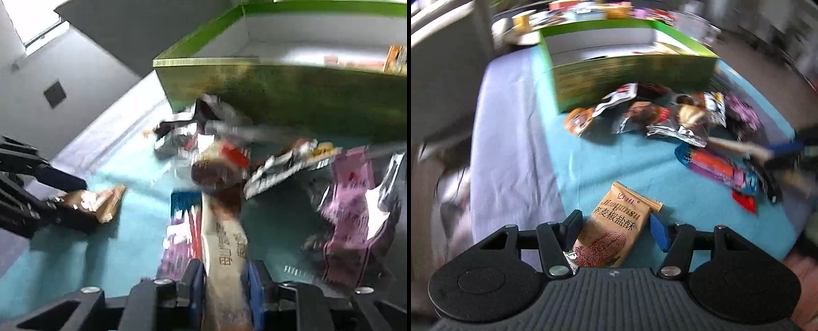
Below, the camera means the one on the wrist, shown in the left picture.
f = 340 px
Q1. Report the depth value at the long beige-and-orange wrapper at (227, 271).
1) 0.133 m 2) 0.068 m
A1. 1) 0.133 m

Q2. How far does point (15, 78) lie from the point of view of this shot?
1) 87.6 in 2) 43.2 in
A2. 2) 43.2 in

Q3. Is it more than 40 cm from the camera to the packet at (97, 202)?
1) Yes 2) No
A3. 2) No

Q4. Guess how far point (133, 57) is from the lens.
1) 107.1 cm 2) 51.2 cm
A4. 1) 107.1 cm

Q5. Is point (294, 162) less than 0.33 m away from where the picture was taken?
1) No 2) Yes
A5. 2) Yes

